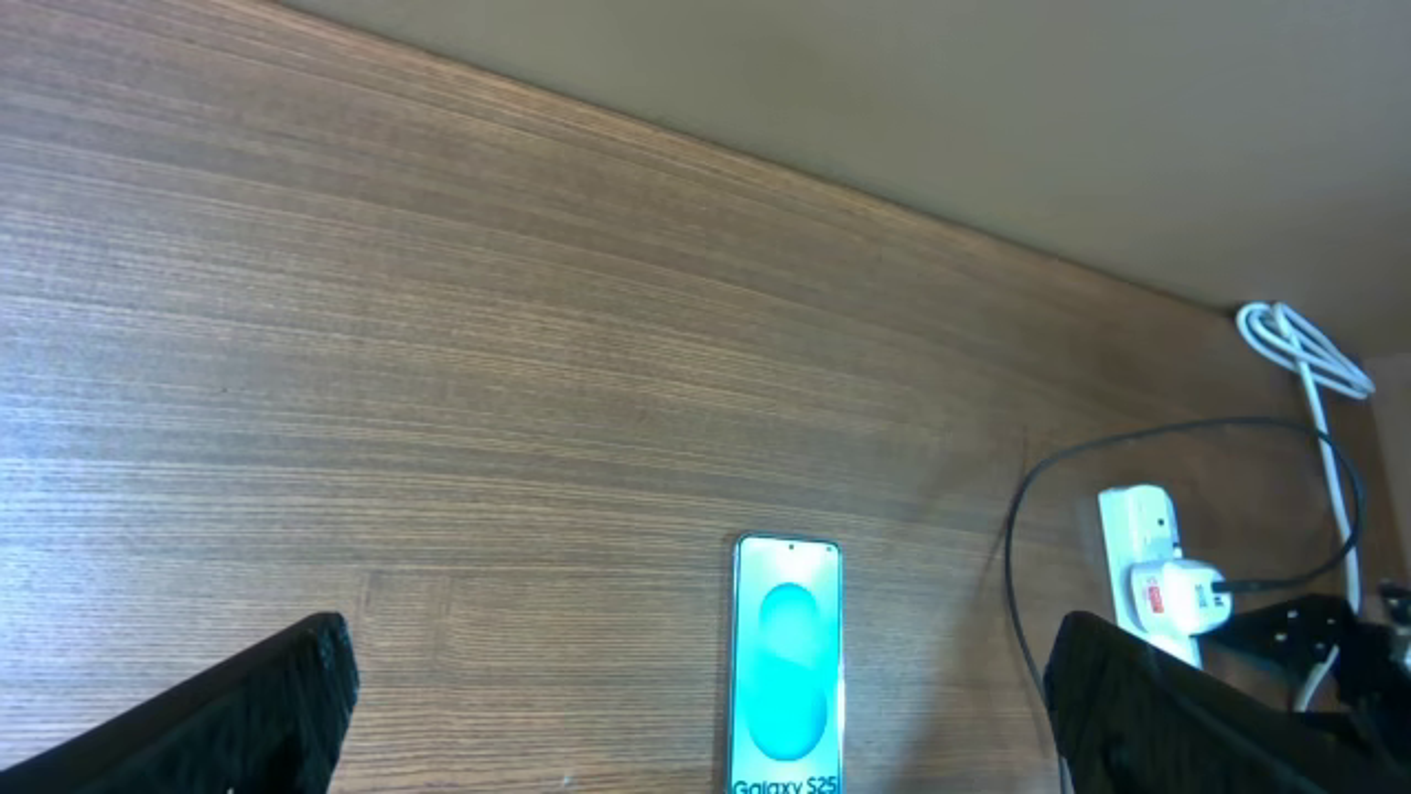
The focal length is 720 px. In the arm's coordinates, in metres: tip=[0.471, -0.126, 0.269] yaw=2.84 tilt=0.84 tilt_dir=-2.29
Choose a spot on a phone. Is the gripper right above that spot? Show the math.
Phone: at (785, 636)
Going straight down, the gripper lands at: (459, 618)
Error right in the image ≈ 0.175 m
Error up in the image ≈ -0.008 m
Image right, in the arm's axes = (cos(yaw), sin(yaw)) = (cos(2.84), sin(2.84)) = (-0.955, 0.297)
Image up, in the arm's axes = (-sin(yaw), cos(yaw)) = (-0.297, -0.955)
Move = error right · image right + error up · image up = 0.175 · (-0.955, 0.297) + (-0.008) · (-0.297, -0.955) = (-0.165, 0.060) m
Goal = tip + move = (0.471, -0.126) + (-0.165, 0.060) = (0.306, -0.066) m
Length of the move = √((-0.165)² + 0.060²) = 0.176 m
Lined up (within 0.02 m)? 0.176 ≥ 0.02, so no
